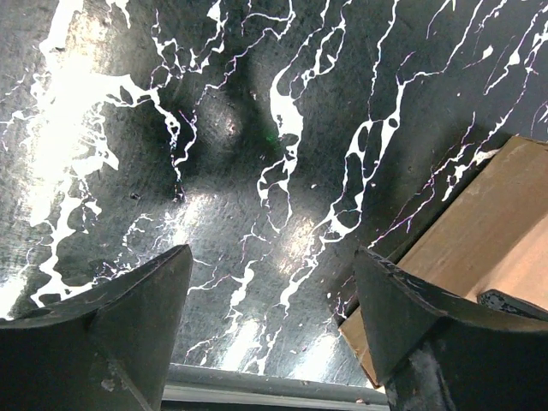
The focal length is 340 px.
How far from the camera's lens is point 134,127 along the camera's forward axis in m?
0.15

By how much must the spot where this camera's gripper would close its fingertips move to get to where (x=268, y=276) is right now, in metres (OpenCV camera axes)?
(-0.002, 0.023, 0.061)

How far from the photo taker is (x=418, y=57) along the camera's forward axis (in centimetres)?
17.6

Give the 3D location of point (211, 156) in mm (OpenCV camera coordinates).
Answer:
(-32, -26, 168)

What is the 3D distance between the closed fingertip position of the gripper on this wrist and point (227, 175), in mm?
50

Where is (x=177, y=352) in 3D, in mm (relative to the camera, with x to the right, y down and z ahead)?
(-64, 94, 217)

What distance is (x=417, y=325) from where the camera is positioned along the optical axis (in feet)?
0.28

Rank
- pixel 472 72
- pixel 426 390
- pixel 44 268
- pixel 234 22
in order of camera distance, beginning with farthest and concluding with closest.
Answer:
pixel 472 72 → pixel 44 268 → pixel 234 22 → pixel 426 390

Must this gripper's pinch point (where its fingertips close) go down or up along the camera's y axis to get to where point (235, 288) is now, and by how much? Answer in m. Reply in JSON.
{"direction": "down", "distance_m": 0.030}

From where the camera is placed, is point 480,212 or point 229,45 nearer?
point 229,45

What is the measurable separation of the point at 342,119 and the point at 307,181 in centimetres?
3.9

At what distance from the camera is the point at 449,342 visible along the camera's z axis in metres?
0.07

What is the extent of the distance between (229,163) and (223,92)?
0.04 m

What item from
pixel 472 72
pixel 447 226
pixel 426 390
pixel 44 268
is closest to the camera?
pixel 426 390

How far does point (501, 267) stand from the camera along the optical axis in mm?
189

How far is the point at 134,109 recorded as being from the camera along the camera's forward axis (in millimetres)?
149

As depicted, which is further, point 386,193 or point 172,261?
point 386,193

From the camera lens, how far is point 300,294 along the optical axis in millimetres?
225

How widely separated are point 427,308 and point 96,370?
0.08 metres

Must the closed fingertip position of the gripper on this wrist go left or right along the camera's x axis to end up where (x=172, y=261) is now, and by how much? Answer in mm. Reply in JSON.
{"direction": "left", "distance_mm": 36}

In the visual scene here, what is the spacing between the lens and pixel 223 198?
0.588 ft

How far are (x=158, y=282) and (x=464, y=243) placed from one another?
18.2 centimetres

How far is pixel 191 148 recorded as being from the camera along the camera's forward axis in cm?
16.3

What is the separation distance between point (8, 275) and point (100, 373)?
0.13 meters

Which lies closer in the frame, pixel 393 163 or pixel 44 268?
pixel 44 268

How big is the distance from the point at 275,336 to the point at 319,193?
11.0 centimetres

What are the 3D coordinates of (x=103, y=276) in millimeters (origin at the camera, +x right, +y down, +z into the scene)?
(-93, 36, 179)
